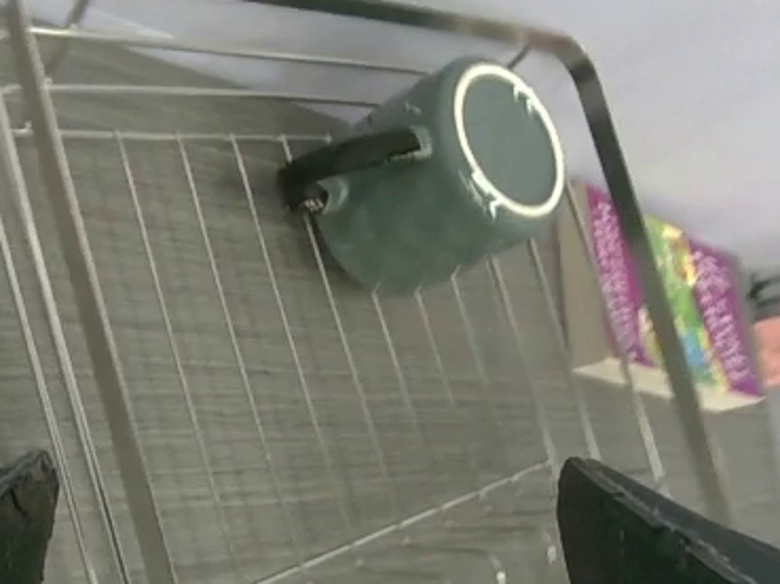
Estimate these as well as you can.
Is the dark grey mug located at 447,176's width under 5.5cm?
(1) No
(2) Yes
1
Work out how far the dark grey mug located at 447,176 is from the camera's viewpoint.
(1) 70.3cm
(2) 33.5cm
2
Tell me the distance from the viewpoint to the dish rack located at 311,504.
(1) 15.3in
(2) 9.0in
1
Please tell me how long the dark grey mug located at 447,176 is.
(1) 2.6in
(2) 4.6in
2
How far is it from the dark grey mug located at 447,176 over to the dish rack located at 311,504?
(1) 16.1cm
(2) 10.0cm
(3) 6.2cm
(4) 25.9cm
1
